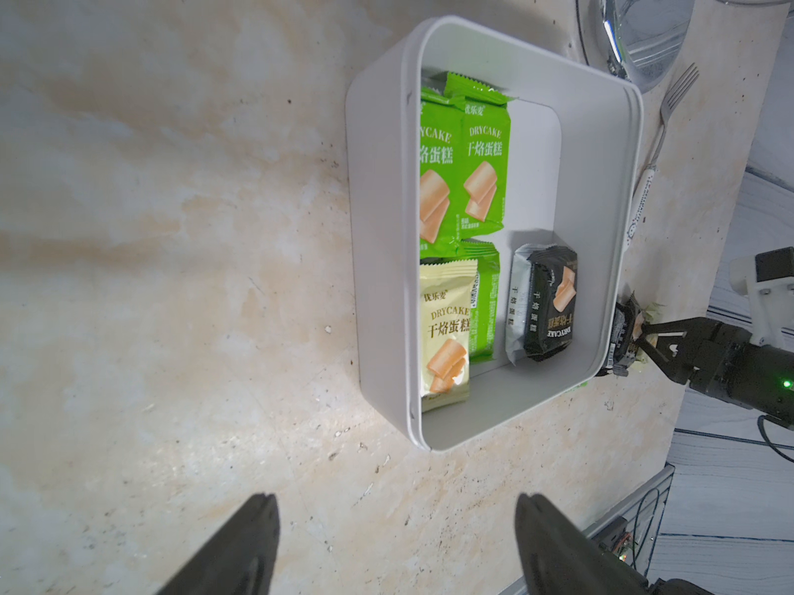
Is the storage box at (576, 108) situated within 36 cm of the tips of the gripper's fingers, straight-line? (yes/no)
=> yes
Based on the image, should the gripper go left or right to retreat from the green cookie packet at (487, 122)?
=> left
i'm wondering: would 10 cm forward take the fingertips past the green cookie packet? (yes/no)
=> no
